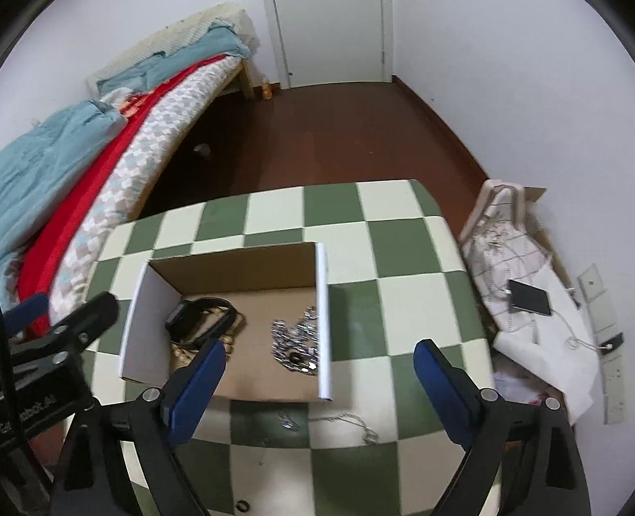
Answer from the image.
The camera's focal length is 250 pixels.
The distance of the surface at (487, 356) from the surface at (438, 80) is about 1518mm.
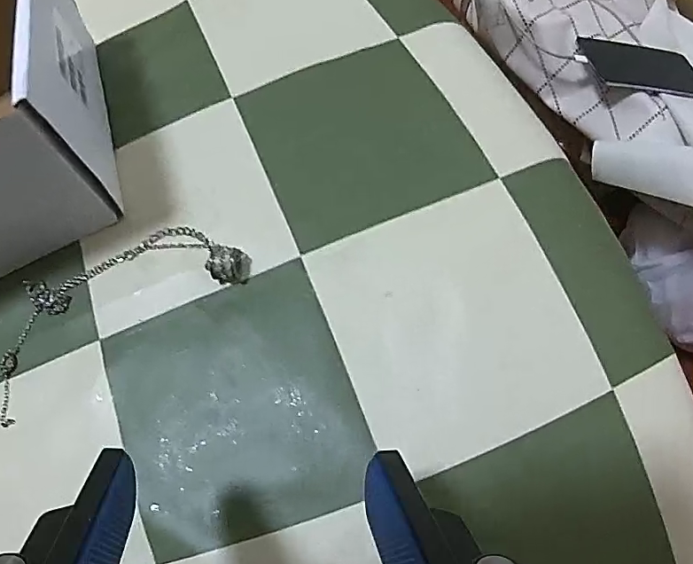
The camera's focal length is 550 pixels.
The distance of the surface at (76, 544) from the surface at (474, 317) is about 132mm.
